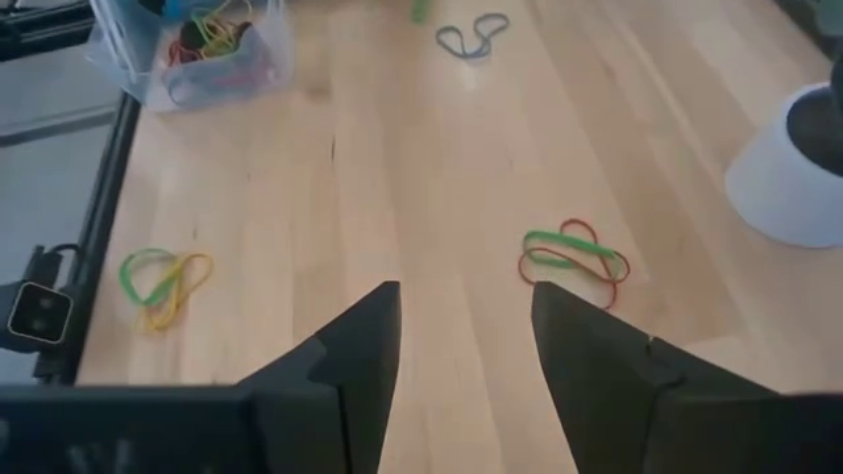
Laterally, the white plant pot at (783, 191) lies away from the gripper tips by 24.4 centimeters to the right.
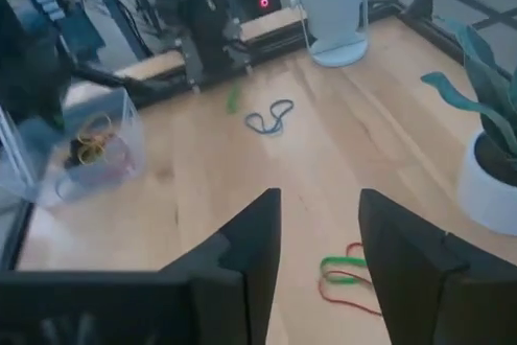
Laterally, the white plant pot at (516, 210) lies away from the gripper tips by 20.4 centimeters to the right.
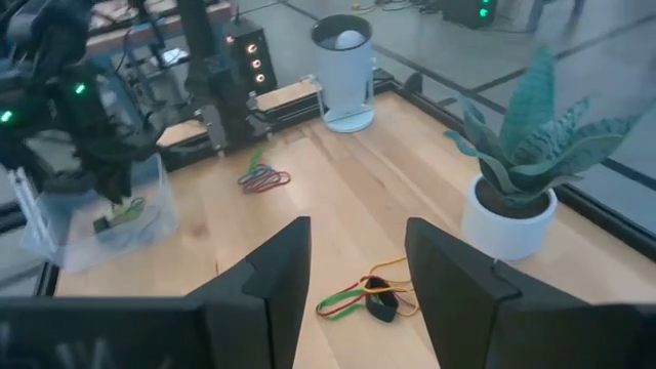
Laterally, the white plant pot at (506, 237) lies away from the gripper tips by 20.5 centimeters to the right.
